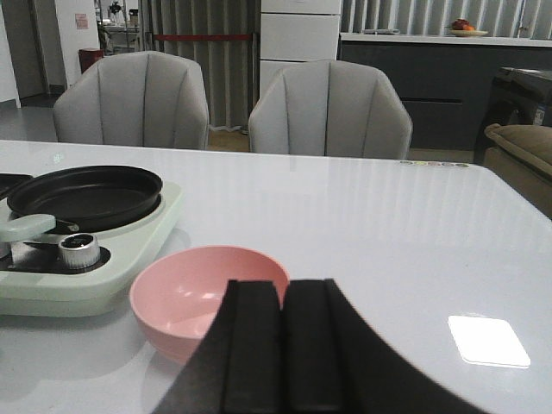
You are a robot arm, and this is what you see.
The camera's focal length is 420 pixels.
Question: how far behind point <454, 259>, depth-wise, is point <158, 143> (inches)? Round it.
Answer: Approx. 34 inches

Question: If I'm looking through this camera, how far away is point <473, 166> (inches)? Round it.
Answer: Approx. 34 inches

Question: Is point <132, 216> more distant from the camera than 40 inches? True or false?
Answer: False

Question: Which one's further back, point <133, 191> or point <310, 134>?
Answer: Point <310, 134>

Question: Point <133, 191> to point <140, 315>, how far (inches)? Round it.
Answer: Approx. 11 inches

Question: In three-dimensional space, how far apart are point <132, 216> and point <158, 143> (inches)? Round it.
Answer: Approx. 38 inches

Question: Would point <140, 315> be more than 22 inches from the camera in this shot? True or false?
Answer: False

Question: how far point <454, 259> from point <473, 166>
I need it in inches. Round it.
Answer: Approx. 16 inches

